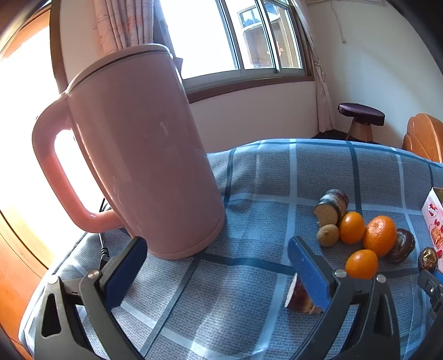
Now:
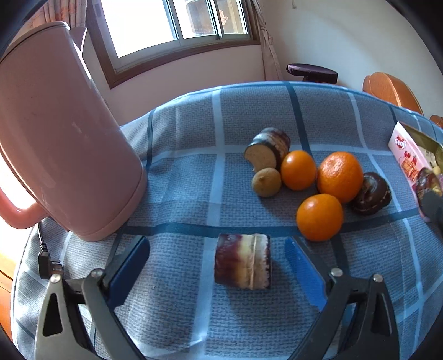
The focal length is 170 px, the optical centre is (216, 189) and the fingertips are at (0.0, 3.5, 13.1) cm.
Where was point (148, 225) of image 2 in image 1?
[227, 256]
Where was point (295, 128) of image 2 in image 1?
[352, 189]
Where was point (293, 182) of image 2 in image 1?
[347, 238]
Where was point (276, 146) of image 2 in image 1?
[339, 207]
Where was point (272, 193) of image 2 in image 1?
[330, 244]
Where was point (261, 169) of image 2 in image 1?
[325, 224]
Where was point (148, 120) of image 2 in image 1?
[228, 158]
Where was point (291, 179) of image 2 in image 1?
[346, 235]
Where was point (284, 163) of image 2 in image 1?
[343, 222]
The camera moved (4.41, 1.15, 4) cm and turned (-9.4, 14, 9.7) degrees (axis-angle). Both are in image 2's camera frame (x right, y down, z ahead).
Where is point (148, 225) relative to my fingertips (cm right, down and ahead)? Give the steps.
Same point in image 1: (227, 256)
Lens distortion: too large to triangulate
Depth by eye ≈ 15.4 cm
Right of the camera ≈ -6.7 cm
Down from the camera ≈ 3.6 cm
From the fingertips = (right, down, depth) - fingertips = (-6.7, 3.6, 15.4) - (0.0, 3.5, 13.1) = (-6.7, 0.1, 2.3) cm
If I closed now, would that point be between the fingertips? no
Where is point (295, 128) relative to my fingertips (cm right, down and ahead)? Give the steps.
Same point in image 1: (352, 189)
Lens distortion: too large to triangulate
Depth by eye ≈ 18.6 cm
Right of the camera ≈ 9.8 cm
Down from the camera ≈ -7.6 cm
From the fingertips = (right, down, depth) - fingertips = (9.8, -7.6, 18.6) - (0.0, 3.5, 13.1) = (9.8, -11.1, 5.5) cm
If I closed now, would that point be between the fingertips? no
